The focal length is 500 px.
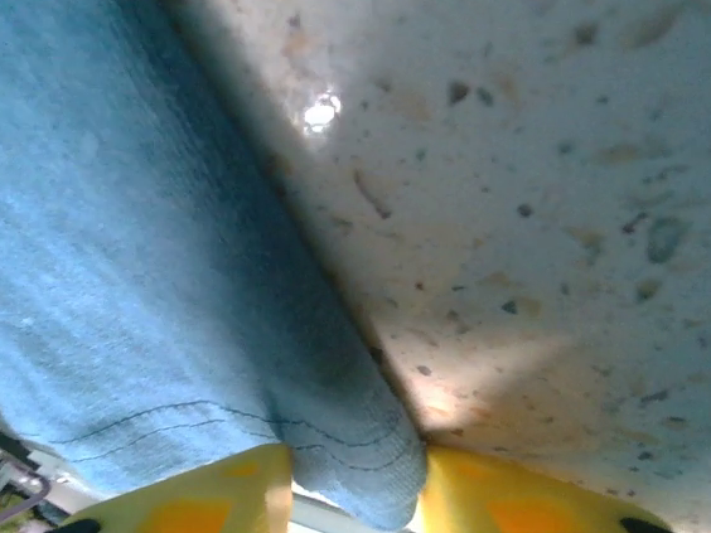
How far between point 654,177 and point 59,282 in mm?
88

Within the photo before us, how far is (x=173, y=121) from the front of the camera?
0.162 feet

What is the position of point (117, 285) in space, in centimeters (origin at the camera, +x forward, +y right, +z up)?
(7.8, -3.8, -0.3)

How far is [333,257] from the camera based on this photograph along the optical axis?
2.30 inches

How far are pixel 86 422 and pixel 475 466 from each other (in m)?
0.089

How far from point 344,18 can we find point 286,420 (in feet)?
0.208

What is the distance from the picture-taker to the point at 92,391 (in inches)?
4.15

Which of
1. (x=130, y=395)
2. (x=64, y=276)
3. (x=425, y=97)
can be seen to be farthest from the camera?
(x=130, y=395)

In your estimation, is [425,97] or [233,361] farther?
[233,361]

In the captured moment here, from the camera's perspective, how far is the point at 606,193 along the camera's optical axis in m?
0.040

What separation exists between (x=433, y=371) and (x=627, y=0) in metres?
0.049

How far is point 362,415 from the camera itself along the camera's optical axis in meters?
0.073

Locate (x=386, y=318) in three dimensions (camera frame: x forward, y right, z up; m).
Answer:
(0.064, 0.004, -0.007)

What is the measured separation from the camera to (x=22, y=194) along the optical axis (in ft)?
0.231

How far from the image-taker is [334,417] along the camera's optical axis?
0.243 ft

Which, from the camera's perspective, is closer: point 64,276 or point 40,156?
point 40,156

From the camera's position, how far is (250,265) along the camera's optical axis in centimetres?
6.0

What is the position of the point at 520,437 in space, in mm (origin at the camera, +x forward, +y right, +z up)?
(73, 25, -26)

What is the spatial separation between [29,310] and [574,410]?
0.097 metres

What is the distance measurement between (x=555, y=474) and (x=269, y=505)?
0.146ft

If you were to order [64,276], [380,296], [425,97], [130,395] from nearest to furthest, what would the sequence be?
[425,97], [380,296], [64,276], [130,395]

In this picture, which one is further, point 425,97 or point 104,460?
point 104,460

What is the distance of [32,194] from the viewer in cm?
6.9
